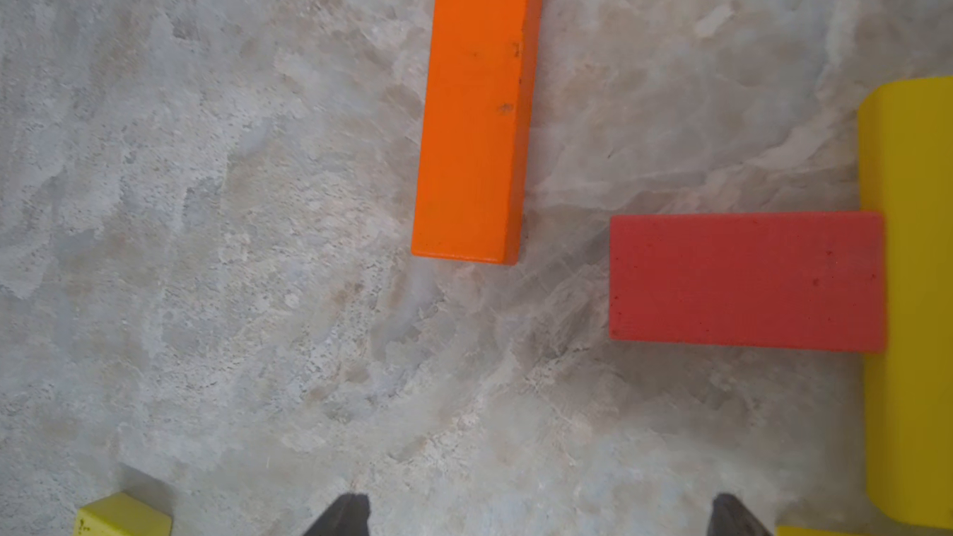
For this frame, decide whether the end effector is aligned with the red block to within 3.3 cm. Answer yes or no.
Answer:
no
How much more forward travel do the fingers need to be level with the red block in cm? Digits only.
Answer:
3.7
